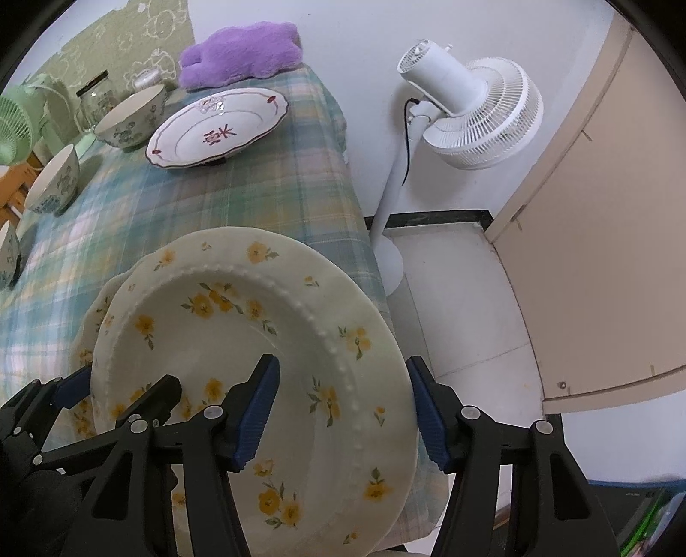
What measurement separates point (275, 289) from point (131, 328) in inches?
3.94

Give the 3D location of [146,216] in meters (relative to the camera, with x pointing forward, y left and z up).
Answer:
(0.209, 0.199, 0.080)

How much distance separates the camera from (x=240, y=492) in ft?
0.338

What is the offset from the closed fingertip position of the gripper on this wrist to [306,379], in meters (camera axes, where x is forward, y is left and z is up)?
(-0.009, 0.017, -0.004)

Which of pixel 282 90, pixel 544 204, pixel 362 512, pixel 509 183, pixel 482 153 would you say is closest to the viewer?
pixel 362 512

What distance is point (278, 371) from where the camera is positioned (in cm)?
11.6

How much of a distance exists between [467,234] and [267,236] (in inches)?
46.33

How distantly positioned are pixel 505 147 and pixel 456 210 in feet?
2.441

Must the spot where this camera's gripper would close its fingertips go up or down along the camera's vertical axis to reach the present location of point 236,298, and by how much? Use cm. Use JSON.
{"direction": "up", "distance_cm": 3.4}

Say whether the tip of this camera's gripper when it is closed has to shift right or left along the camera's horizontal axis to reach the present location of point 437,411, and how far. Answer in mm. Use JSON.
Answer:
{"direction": "right", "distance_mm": 31}

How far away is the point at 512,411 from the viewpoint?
2.661 ft

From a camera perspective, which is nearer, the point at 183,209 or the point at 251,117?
the point at 183,209

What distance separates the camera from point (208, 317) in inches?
5.44

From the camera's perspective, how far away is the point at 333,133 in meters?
0.272

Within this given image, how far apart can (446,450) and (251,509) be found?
0.109 m

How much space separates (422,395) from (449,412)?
0.015 meters

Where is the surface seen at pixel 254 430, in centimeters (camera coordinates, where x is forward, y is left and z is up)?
(8.1, 3.0, -4.8)

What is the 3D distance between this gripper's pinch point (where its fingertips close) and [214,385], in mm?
75

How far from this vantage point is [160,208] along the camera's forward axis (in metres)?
0.213

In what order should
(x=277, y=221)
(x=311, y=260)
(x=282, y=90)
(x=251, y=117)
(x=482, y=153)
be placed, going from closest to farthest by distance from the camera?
1. (x=311, y=260)
2. (x=277, y=221)
3. (x=251, y=117)
4. (x=282, y=90)
5. (x=482, y=153)

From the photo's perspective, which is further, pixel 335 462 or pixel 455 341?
pixel 455 341

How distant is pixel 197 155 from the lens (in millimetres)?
237

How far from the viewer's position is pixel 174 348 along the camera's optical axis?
13.7 cm

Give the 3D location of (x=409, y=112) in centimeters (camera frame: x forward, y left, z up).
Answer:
(42.1, -13.6, 35.8)

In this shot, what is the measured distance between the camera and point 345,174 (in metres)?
0.240

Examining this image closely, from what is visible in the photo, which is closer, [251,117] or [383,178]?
[251,117]

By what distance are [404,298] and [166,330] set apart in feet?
2.972
